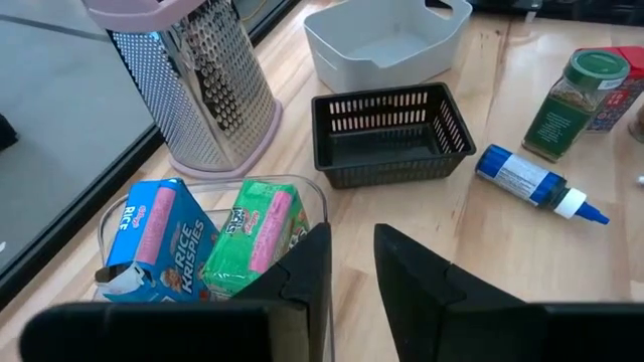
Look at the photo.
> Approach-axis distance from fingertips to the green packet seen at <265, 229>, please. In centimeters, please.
Roughly 7.8 cm ahead of the tips.
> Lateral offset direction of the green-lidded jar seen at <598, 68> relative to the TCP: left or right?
For the green-lidded jar seen at <598, 68>, it's right.
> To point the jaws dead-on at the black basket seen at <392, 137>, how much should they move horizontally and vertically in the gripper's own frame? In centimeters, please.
The alignment correction needed for the black basket seen at <392, 137> in the gripper frame is 7.3 cm to the right and 2.7 cm down.
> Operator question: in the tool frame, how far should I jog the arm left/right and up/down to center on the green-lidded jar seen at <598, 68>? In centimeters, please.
Move 22.9 cm to the right and 5.4 cm up.
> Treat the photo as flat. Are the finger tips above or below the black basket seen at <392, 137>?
In the photo, the finger tips are below the black basket seen at <392, 137>.
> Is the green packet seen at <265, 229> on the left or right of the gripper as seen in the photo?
From what I can see, left.
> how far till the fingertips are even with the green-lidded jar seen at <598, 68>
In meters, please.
That'd be 0.204 m.
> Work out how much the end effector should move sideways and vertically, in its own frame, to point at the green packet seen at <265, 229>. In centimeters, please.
To line the gripper up with the green packet seen at <265, 229> in its own frame, it should move 4.6 cm to the left and 3.7 cm down.
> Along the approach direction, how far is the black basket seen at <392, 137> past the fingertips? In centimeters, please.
About 30.0 cm along the axis.
